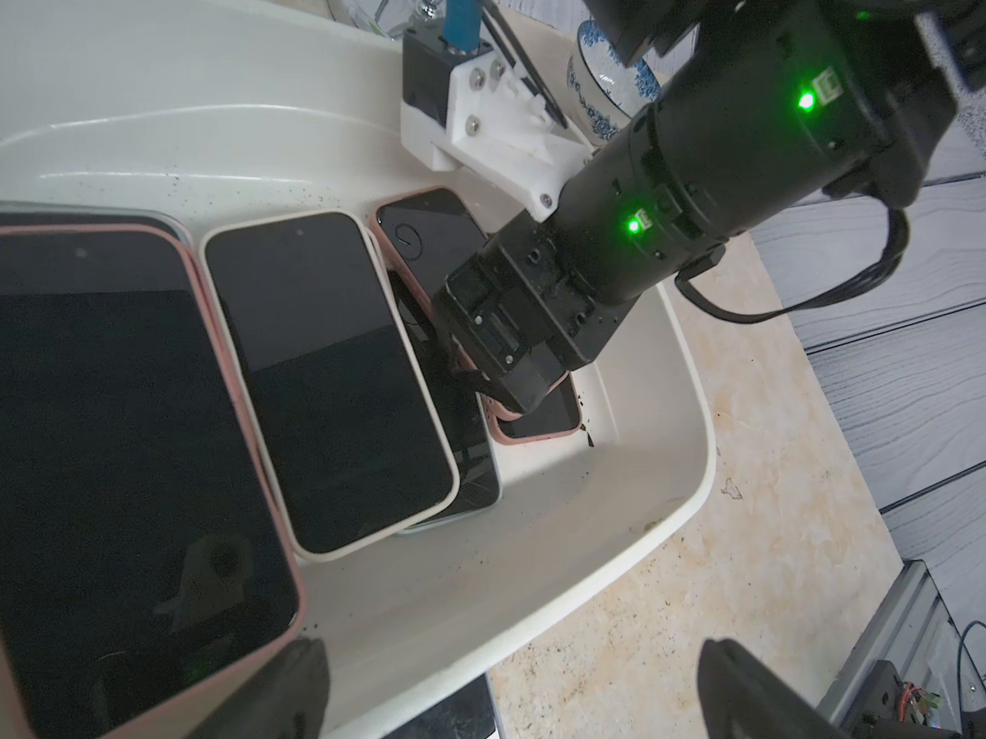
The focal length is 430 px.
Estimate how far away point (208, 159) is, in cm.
22.9
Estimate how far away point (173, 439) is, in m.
0.141
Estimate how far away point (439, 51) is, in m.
0.167
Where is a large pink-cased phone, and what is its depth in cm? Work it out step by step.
Position in the image: (69, 466)
Edge pixels: (20, 231), (175, 695)
Span in pixels = √((175 - 20)² + (695 - 231)²) = 489 px
Actual span ≈ 14.4 cm
Depth = focal length · actual span / span in pixels = 430 · 14.4 / 489 = 12.7 cm
